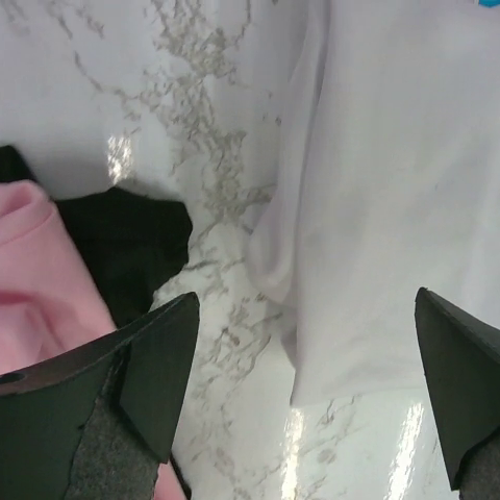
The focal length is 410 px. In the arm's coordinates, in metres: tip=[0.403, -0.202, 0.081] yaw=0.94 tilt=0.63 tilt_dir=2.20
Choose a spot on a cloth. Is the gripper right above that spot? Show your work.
Cloth: at (463, 169)
Spot straight below the gripper: (280, 255)
Error right in the picture ~ 0.101 m
Error up in the picture ~ 0.040 m
Picture right, in the arm's axes = (cos(yaw), sin(yaw)) = (cos(0.94), sin(0.94)) = (0.590, 0.808)
Picture up, in the arm's axes = (-sin(yaw), cos(yaw)) = (-0.808, 0.590)
Move = error right * picture right + error up * picture up = 0.101 * (0.590, 0.808) + 0.040 * (-0.808, 0.590) = (0.027, 0.105) m
Target = tip + move = (0.403, -0.202) + (0.027, 0.105) = (0.430, -0.097) m
Length of the move = sqrt(0.027**2 + 0.105**2) = 0.108 m
Lined up (within 0.02 m)? 0.108 >= 0.02, so no
